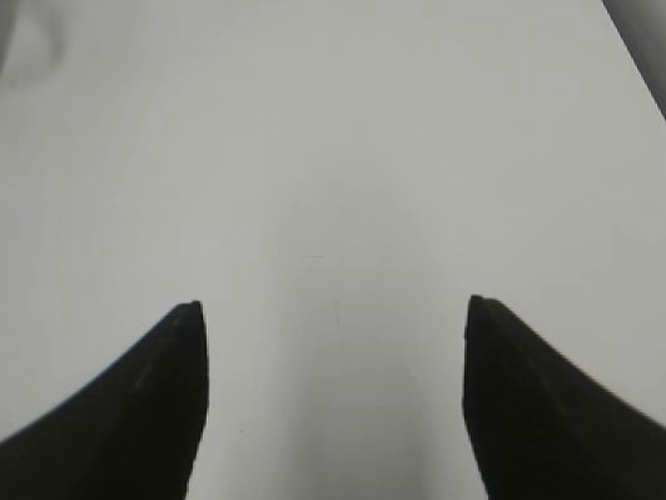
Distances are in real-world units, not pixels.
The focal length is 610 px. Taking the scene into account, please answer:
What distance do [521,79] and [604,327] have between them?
209mm

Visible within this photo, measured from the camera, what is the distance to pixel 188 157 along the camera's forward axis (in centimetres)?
42.9

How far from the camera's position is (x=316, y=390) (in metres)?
0.34

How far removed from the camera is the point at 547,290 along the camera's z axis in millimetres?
375

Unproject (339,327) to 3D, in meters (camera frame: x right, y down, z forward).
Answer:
(0.004, 0.045, 0.362)

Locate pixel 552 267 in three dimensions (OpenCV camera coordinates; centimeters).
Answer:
(13.7, 1.1, 38.3)

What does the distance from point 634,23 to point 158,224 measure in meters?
0.44

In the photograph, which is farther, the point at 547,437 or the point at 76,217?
the point at 76,217

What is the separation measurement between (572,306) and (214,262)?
0.719 feet

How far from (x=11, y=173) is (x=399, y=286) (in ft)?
0.89

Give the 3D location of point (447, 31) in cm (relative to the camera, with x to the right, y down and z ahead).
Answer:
(9.5, -18.1, 50.1)

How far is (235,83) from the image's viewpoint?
46.9cm

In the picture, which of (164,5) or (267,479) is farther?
(164,5)

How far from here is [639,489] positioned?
0.06 metres

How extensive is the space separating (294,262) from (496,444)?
11.26 inches

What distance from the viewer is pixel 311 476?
32.0cm

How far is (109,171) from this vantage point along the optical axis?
422mm

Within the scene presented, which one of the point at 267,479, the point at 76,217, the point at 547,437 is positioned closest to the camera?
the point at 547,437

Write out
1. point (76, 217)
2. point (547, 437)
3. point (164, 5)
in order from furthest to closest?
point (164, 5), point (76, 217), point (547, 437)

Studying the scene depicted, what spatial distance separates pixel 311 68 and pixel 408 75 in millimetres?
77

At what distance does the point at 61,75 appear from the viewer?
18.54 inches

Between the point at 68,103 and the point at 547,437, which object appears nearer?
the point at 547,437

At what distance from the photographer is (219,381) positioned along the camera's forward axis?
345 millimetres
